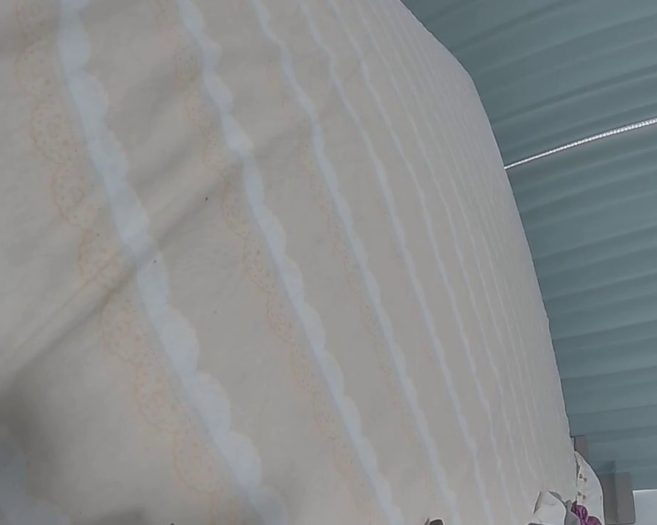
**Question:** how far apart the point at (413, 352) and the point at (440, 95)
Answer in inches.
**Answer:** 22.9

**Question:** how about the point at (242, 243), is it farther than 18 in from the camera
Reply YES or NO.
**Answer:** NO

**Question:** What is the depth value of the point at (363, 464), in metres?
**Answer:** 0.198

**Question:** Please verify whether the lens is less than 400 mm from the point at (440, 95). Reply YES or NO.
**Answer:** NO

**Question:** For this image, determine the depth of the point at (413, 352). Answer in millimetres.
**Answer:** 287

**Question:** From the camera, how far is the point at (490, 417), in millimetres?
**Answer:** 400

